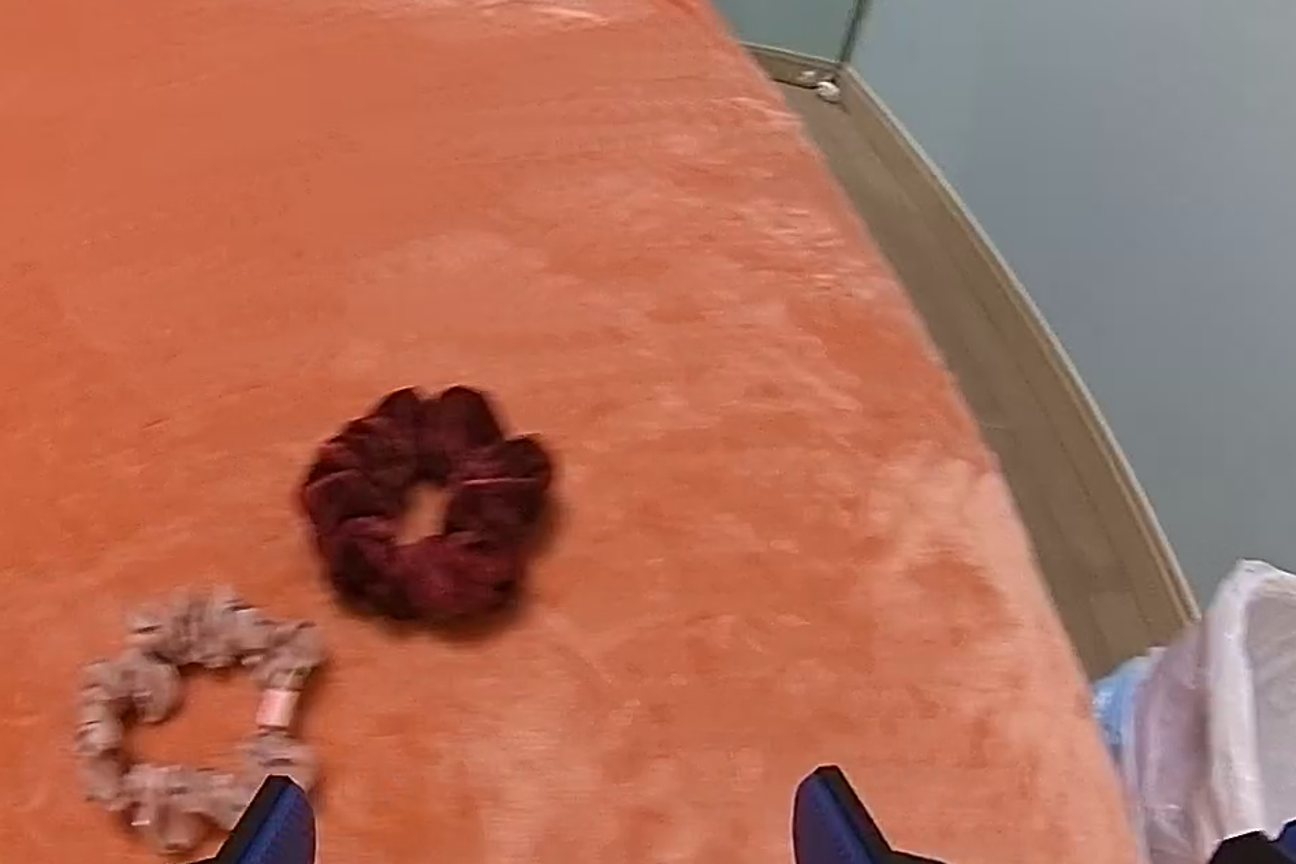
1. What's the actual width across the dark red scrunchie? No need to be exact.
3 in.
